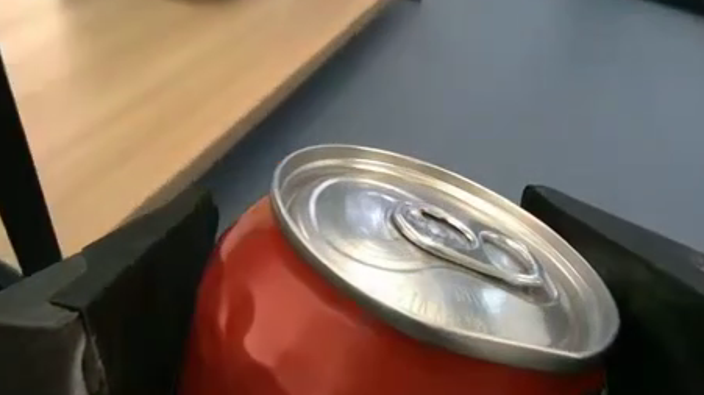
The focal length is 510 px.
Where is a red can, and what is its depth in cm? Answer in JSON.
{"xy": [397, 292], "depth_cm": 6.5}
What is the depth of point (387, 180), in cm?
9.1
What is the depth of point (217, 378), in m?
0.066
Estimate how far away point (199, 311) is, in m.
0.073
